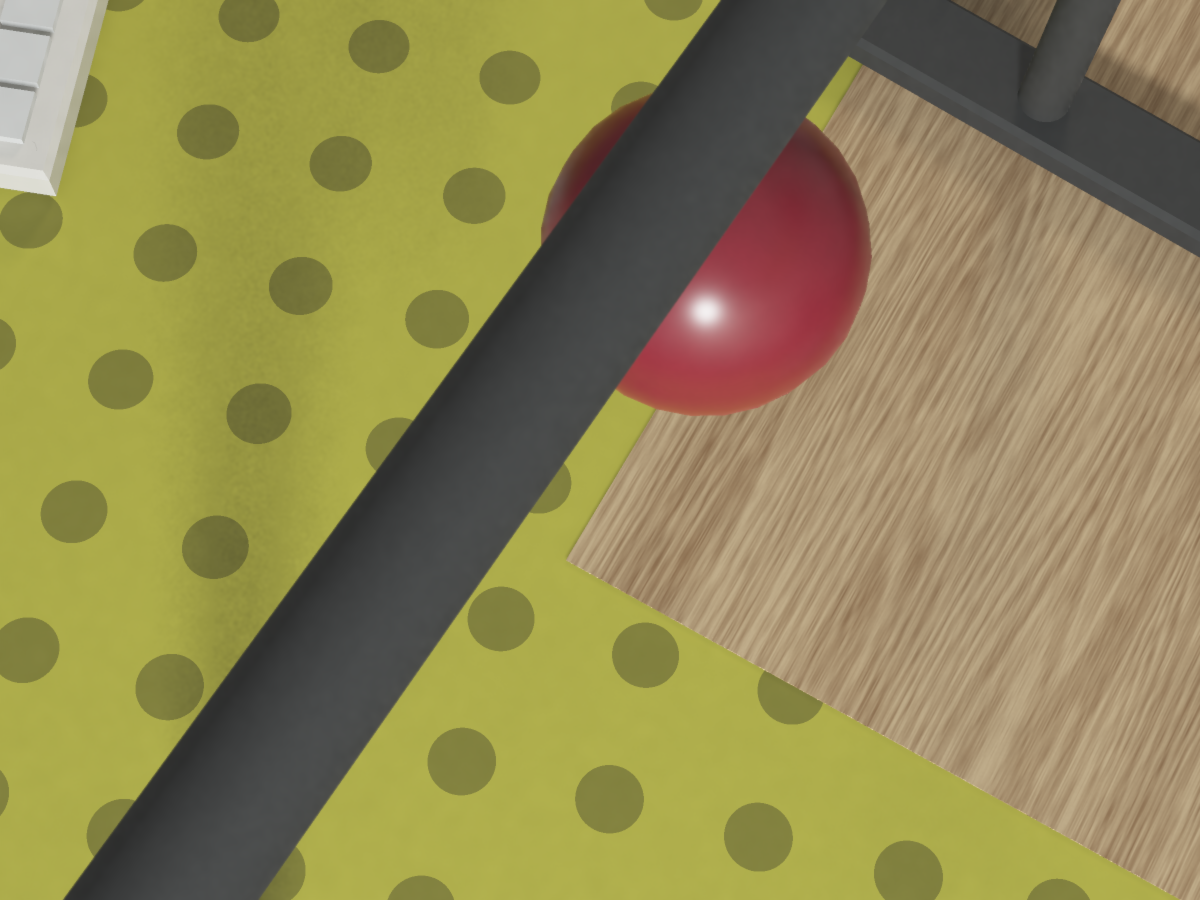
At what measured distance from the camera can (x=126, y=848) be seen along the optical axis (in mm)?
212

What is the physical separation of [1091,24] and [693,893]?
262 mm

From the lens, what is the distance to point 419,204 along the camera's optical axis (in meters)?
0.652

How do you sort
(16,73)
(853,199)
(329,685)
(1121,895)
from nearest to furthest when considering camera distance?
1. (329,685)
2. (853,199)
3. (1121,895)
4. (16,73)

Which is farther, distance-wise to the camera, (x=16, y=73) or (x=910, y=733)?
(x=16, y=73)

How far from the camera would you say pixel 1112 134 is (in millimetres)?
653

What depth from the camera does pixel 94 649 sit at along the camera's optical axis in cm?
60.2

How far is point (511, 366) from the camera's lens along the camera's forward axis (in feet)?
0.752

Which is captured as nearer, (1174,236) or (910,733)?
(910,733)

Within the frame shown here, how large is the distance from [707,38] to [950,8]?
1.443 feet

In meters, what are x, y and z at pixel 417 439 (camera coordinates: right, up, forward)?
(-0.019, 0.001, 0.228)

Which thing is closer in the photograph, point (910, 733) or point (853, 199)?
point (853, 199)

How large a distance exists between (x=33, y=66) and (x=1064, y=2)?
300mm

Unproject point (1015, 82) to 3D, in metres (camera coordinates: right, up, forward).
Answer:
(0.126, 0.111, 0.658)

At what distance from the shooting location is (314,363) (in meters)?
0.633

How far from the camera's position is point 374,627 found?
22.0 centimetres

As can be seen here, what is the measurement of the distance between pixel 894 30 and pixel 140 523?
0.270 meters

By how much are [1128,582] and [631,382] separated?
37.6cm

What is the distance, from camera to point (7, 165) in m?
0.637

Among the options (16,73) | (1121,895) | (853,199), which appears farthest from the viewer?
(16,73)

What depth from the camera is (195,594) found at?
1.997 feet

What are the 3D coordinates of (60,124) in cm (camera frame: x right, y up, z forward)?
(-16.0, 9.6, 64.3)

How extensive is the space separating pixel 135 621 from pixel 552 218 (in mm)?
362
